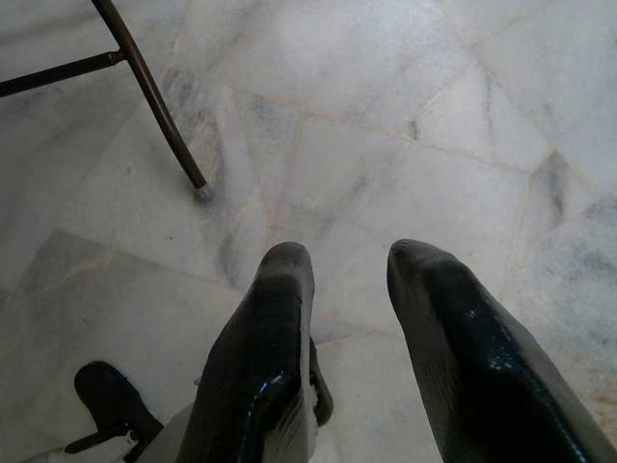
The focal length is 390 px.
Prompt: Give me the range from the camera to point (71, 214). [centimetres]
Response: about 67.6 centimetres

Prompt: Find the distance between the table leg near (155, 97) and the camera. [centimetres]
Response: about 55.7 centimetres

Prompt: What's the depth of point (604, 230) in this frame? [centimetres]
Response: about 63.9 centimetres

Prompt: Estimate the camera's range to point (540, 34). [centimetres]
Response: about 66.9 centimetres

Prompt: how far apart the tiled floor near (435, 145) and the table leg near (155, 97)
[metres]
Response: about 0.451 metres

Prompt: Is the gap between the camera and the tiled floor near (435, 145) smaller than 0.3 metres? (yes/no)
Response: no

